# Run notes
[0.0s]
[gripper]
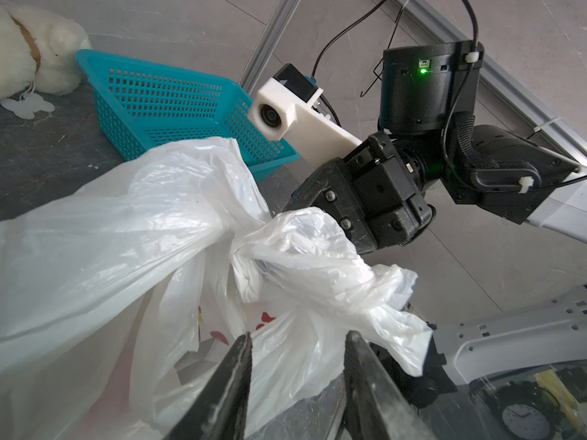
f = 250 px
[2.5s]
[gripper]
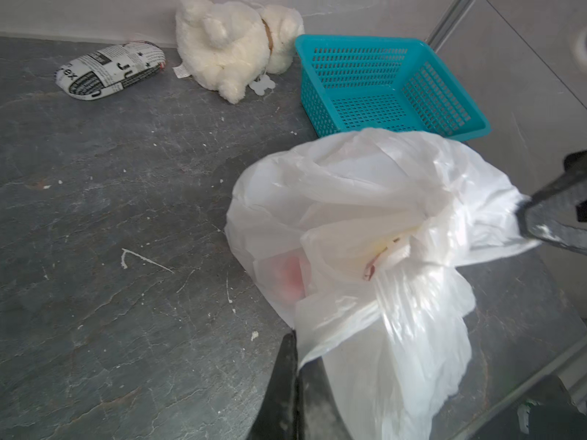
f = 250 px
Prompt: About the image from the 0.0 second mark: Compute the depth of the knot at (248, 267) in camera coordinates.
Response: About 0.127 m from the camera.

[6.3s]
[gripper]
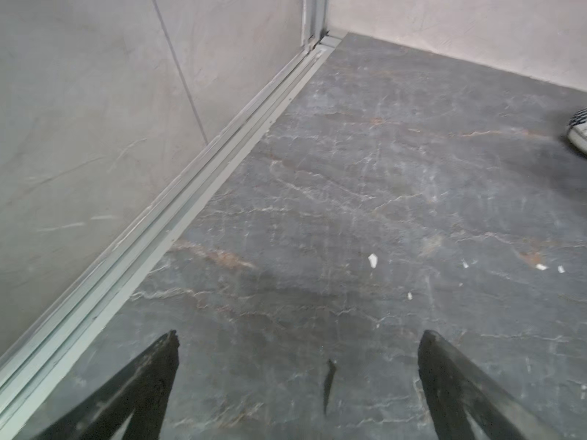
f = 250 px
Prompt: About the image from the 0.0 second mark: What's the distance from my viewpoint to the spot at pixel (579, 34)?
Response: I'd estimate 0.438 m.

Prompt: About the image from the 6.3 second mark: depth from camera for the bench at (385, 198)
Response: The depth is 0.220 m.

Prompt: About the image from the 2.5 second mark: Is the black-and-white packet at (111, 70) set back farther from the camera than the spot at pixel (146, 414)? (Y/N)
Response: Y

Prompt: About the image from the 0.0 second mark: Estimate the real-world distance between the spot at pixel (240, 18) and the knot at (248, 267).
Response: 0.743 m

